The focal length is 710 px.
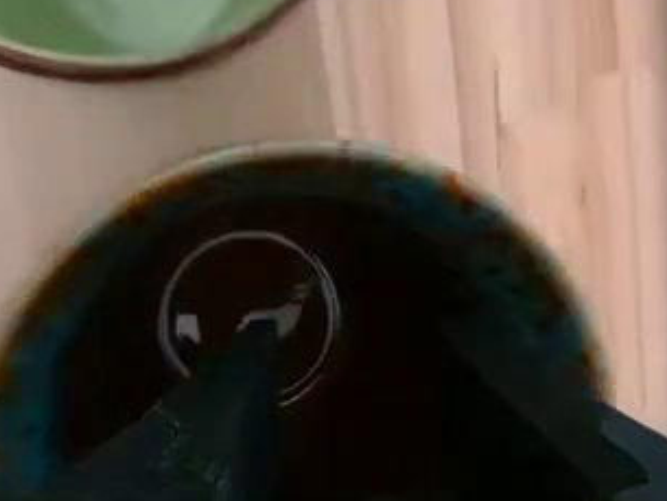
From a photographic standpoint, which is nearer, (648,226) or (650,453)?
(650,453)

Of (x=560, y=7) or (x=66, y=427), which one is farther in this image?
(x=560, y=7)

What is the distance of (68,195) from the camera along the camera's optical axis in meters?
0.204

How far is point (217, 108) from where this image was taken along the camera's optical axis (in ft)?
0.685

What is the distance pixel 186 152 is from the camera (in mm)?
209

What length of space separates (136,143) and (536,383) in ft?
0.505

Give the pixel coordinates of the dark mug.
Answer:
(291, 351)

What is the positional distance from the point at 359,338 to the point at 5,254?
0.105 m

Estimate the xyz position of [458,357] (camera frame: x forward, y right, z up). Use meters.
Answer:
(0.095, 0.016, -0.014)

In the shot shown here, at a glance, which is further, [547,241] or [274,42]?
[547,241]

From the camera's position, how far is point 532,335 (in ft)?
0.418

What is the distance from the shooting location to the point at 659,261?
408 millimetres

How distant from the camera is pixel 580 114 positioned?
0.387 meters

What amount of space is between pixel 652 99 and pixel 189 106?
0.289 metres

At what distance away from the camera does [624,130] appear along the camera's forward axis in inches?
15.48

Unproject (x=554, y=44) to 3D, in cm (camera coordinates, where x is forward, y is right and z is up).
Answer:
(37.9, 11.6, 10.9)

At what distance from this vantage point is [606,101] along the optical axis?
38.9 cm

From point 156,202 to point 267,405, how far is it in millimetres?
35
